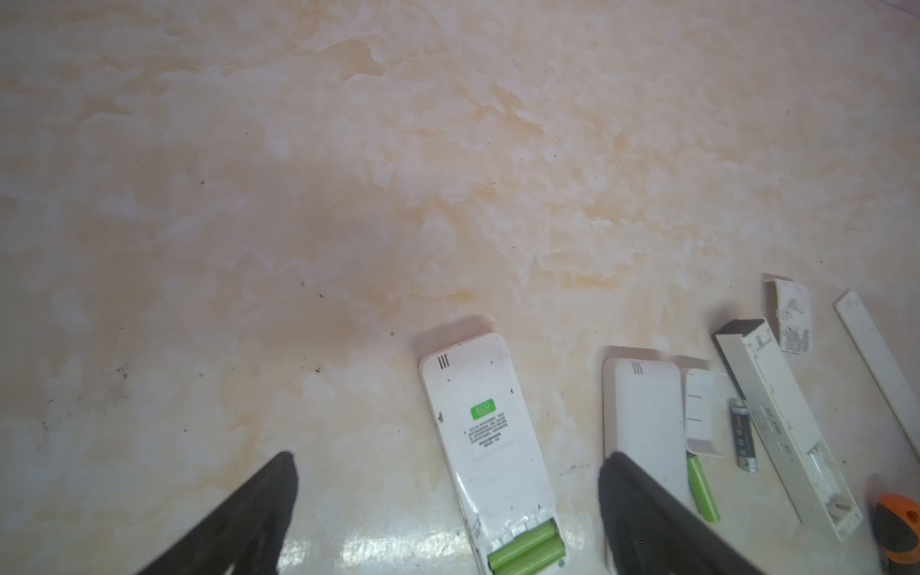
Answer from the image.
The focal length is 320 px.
> Measure the sideways offset of the white remote control located at (485, 437) from the jaws. In inches, please.
right: 0.9
> what depth is the white remote control located at (485, 437) at
In inches, please. Leave out the unit.
7.4
